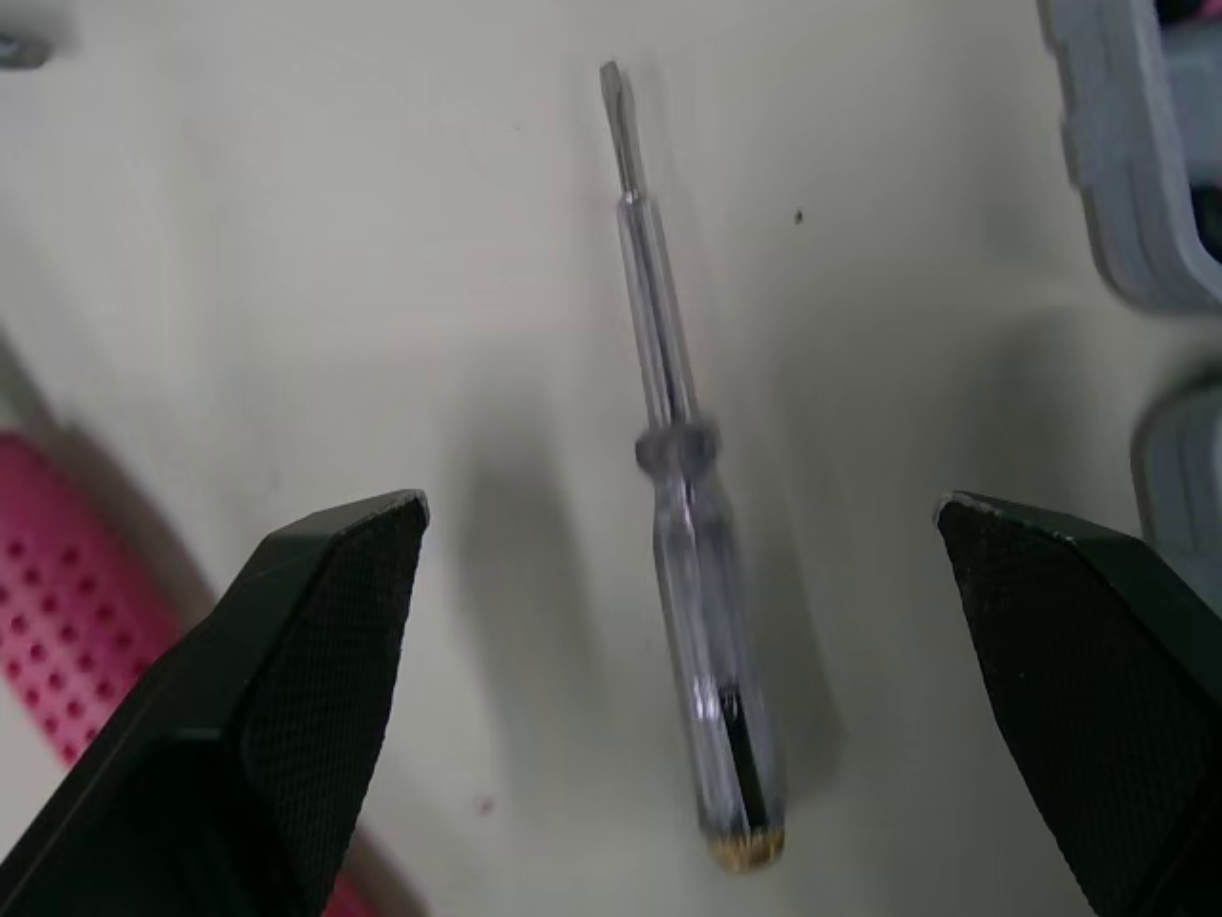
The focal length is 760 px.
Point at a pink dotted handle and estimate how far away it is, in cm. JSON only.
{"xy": [86, 621], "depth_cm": 10.6}
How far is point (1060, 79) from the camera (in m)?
0.13
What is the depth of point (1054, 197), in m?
0.13
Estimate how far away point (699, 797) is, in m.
0.12
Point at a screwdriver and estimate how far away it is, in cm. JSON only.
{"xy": [732, 744], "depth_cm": 12.1}
